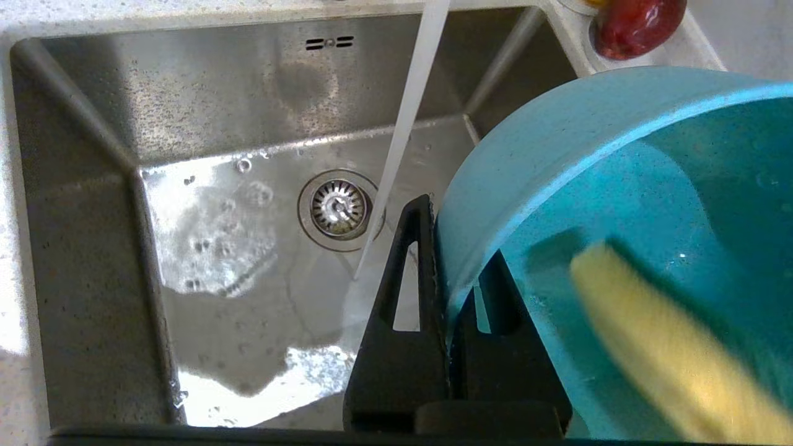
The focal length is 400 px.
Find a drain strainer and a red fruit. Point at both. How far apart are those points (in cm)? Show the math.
Drain strainer: at (337, 207), depth: about 53.1 cm
Red fruit: at (637, 24), depth: about 36.9 cm
Difference in the image plane: about 34.1 cm
Depth difference = 53.1 - 36.9 = 16.2 cm
Straight-line distance = sqrt(difference in the image plane^2 + depth difference^2) = sqrt(34.1^2 + 16.2^2) = 37.8 cm
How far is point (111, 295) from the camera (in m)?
0.349
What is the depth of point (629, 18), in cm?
36.9
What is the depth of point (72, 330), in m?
0.276
